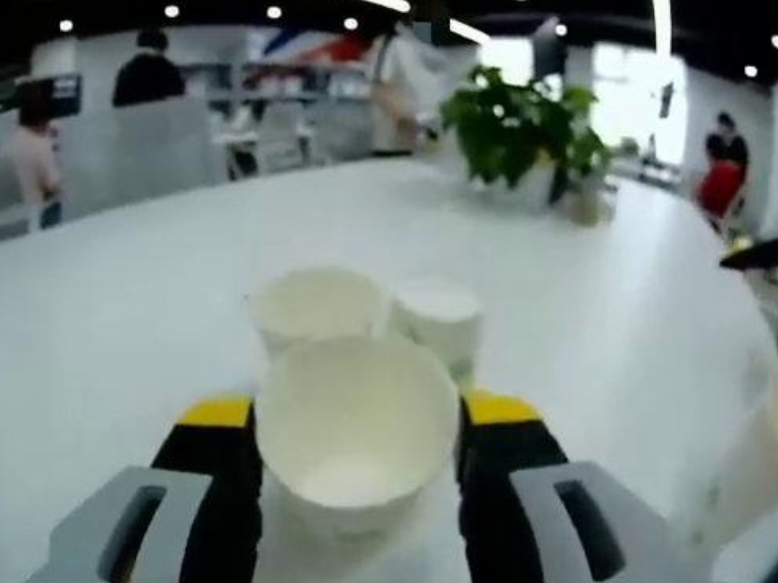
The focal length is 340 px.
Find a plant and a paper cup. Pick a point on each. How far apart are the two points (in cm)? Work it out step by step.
Plant: at (512, 127), depth: about 54.0 cm
Paper cup: at (311, 304), depth: about 19.0 cm
Difference across the image: about 41.6 cm
Depth difference = 54.0 - 19.0 = 35.0 cm
Distance = sqrt(difference across the image^2 + depth difference^2) = sqrt(41.6^2 + 35.0^2) = 54.4 cm
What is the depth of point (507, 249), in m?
0.456
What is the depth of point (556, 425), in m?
0.177
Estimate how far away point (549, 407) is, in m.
0.193
